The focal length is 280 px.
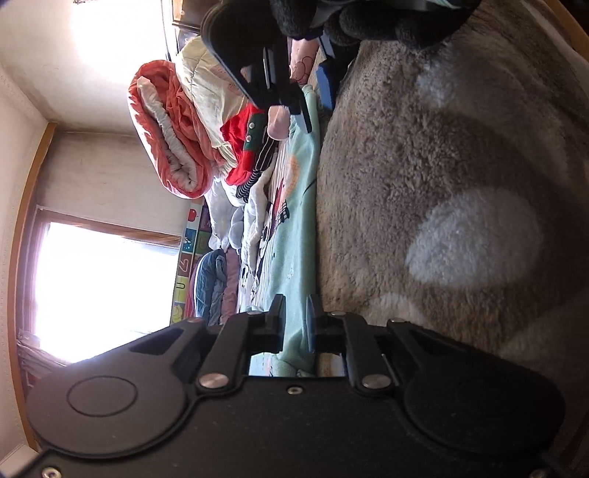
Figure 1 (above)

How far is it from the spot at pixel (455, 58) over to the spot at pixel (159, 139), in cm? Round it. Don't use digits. Ninety-eight centimetres.
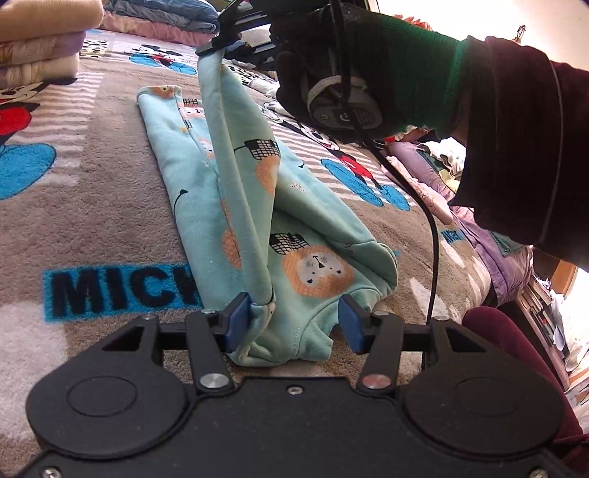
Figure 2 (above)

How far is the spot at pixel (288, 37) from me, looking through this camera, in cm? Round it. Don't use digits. Fourteen centimetres.
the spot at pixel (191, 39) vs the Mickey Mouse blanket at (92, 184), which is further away The spot at pixel (191, 39).
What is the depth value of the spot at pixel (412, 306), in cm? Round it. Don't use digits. Twenty-seven centimetres.
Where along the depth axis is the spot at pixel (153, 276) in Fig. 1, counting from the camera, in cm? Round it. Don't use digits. One hundred eighty centimetres.
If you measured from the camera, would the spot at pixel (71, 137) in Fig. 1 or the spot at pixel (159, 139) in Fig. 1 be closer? The spot at pixel (159, 139) in Fig. 1.
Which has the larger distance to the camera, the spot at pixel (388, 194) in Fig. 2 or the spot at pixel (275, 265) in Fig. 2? The spot at pixel (388, 194) in Fig. 2.
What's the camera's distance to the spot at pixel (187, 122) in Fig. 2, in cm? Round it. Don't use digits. Twenty-nine centimetres.
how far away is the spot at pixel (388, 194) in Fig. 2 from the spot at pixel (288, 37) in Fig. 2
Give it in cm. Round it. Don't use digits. Forty-one centimetres.
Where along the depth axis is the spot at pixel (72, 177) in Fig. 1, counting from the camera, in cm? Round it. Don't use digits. One hundred sixty-two centimetres.
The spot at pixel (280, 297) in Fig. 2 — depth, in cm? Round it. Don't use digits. Eighteen centimetres.
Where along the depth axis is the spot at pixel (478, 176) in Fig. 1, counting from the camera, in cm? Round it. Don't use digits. Seven centimetres.
